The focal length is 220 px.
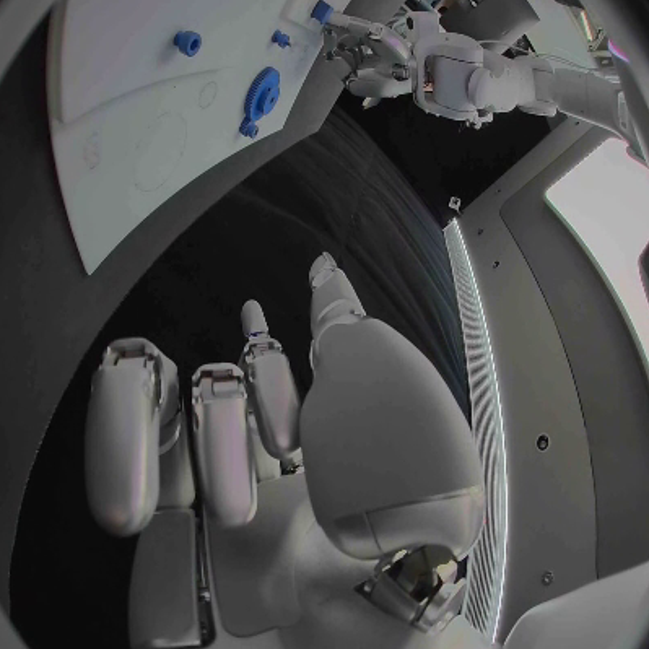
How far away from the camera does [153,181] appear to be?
0.515 feet

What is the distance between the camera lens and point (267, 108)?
23.7 centimetres

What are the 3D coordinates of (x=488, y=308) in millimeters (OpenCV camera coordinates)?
(1532, -145, 1719)

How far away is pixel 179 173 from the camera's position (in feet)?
0.624

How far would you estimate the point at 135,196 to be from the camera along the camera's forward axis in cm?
14.3

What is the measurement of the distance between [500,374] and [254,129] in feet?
6.376

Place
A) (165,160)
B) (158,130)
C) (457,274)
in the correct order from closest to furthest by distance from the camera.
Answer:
(158,130) → (165,160) → (457,274)

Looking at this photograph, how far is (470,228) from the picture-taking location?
2.275 meters

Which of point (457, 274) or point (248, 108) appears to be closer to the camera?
point (248, 108)

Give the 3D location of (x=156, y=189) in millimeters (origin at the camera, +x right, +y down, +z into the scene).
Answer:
(-168, -114, 169)

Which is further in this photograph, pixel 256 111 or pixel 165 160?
pixel 256 111

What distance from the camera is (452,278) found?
2.245 meters

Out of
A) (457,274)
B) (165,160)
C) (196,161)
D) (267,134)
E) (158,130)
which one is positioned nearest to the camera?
(158,130)

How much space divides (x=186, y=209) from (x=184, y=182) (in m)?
0.073

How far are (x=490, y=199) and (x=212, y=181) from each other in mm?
3066

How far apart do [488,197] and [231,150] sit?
308.1 centimetres

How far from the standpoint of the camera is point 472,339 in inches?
69.40

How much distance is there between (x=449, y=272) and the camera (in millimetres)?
2169

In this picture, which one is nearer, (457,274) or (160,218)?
(160,218)

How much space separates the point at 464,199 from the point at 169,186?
3252 millimetres

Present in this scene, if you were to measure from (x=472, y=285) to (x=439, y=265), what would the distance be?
45.8cm

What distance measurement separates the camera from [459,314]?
193.5 centimetres

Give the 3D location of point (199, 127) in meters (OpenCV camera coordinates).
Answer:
(-0.127, -0.168, 0.172)
